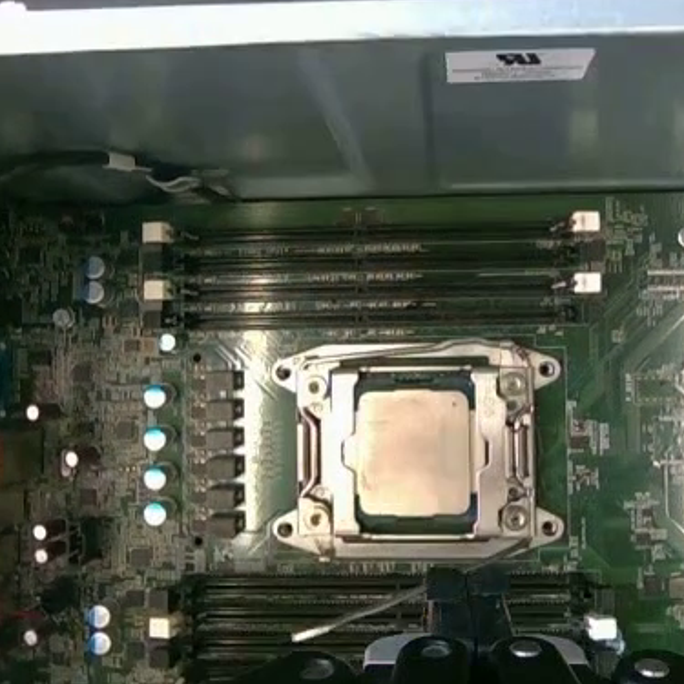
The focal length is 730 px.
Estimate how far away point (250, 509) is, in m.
0.259
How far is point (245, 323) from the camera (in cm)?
26.2
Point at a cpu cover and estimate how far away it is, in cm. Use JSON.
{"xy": [518, 427], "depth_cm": 25.1}
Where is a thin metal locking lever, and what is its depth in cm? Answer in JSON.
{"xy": [312, 632], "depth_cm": 25.3}
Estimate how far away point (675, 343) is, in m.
0.257
